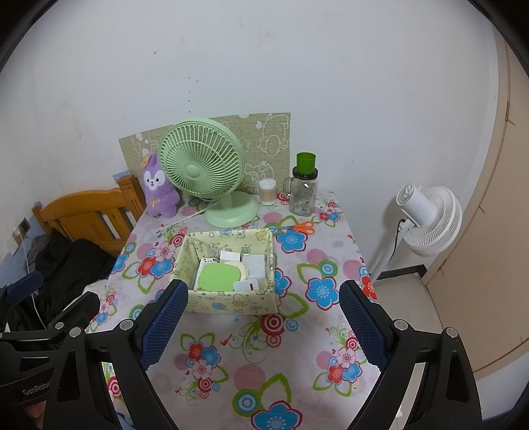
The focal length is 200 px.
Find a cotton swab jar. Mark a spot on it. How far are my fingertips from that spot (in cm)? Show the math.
Where the fingertips would meet: pixel (264, 282), depth ≈ 12.9 cm
Cotton swab jar: pixel (266, 191), depth ≈ 64.2 cm
Forward = object depth - fingertip depth = 64.2 - 12.9 = 51.3 cm
Right of the fingertips ≈ 1.0 cm
Down from the fingertips ≈ -14.7 cm
Distance = √(forward² + right² + down²) = √(51.3² + 1.0² + (-14.7)²) = 53.4 cm
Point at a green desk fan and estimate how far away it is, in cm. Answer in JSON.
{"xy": [203, 171], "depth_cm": 43.5}
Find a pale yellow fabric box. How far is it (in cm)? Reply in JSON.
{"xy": [231, 302], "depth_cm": 35.2}
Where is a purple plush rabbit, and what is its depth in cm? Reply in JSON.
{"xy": [158, 187], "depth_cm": 59.8}
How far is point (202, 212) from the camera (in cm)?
67.3
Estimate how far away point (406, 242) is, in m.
0.665
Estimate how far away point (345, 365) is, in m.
0.298
